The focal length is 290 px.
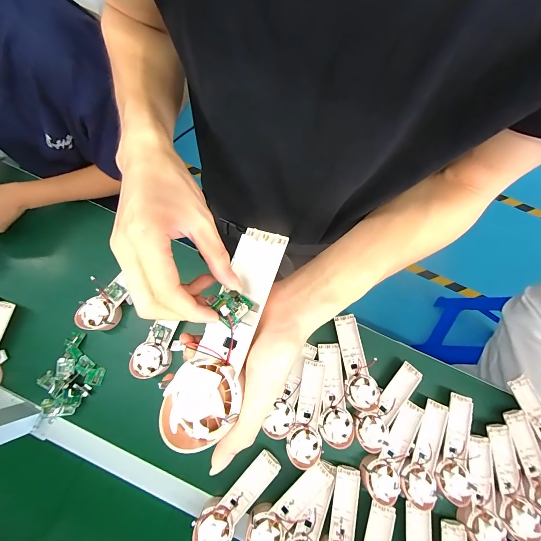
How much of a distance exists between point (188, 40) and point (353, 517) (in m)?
0.697

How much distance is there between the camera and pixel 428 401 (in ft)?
1.809

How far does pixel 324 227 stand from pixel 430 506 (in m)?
0.522

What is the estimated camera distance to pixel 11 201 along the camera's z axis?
549 millimetres

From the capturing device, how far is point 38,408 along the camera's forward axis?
0.524m

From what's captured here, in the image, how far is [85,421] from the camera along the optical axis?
0.536 meters

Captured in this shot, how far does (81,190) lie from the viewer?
60.9 centimetres

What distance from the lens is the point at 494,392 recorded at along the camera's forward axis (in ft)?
1.922

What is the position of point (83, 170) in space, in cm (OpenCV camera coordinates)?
(-39.2, -21.1, 60.0)

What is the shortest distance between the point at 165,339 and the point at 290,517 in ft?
1.253

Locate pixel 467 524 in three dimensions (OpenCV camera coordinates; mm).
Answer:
(345, 445, 500)

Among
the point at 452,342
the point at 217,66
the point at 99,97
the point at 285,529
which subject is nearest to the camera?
the point at 217,66

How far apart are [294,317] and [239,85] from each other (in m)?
0.180

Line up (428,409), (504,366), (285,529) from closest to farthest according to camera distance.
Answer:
(285,529), (428,409), (504,366)

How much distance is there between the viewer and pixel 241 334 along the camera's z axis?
9.05 inches

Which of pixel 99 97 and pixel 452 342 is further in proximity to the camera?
pixel 452 342

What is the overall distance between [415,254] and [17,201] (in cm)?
70.1

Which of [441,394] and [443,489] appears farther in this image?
[441,394]

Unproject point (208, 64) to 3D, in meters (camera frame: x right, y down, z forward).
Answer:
(-0.046, -0.152, 0.212)

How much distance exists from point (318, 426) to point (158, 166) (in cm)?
50.5

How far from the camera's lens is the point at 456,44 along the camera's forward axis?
0.150m

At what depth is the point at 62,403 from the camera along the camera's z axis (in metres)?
0.512

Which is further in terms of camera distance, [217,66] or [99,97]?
[99,97]
